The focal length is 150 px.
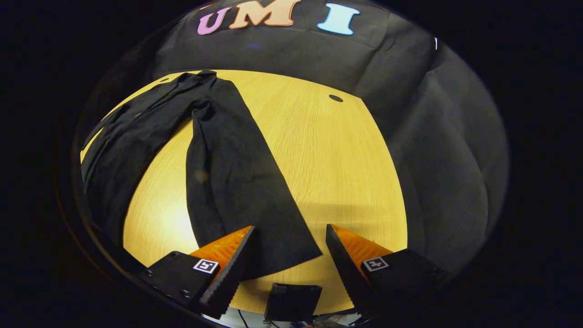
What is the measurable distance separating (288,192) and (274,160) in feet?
0.212

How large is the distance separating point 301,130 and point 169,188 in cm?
27.0

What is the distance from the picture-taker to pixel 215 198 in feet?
0.579

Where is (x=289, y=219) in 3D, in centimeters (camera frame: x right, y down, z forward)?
(0.1, 5.8, 17.9)

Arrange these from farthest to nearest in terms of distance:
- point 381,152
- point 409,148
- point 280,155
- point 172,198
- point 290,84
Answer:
point 409,148 → point 290,84 → point 381,152 → point 280,155 → point 172,198

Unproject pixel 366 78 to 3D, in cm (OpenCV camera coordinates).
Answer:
(36.1, -52.2, 47.2)

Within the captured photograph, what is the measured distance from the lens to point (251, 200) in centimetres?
18.5

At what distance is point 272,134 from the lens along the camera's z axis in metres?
0.272

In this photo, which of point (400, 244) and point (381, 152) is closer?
point (400, 244)

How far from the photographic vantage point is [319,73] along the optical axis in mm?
534

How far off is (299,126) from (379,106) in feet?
1.914

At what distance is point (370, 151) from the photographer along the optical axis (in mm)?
297

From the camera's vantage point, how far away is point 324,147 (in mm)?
273

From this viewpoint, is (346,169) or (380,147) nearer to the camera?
(346,169)

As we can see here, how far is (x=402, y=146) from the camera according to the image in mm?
603

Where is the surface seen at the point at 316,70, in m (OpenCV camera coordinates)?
(0.130, -0.574, 0.525)

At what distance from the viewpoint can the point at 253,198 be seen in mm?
187

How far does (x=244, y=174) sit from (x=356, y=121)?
0.352 m

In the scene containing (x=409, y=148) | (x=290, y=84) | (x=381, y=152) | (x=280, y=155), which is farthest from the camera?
(x=409, y=148)

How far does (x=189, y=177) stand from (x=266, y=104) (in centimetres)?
27.8

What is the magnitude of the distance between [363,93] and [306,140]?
56.5 centimetres

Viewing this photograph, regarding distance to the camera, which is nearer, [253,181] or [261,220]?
[261,220]

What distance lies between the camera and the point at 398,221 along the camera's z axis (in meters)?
0.206
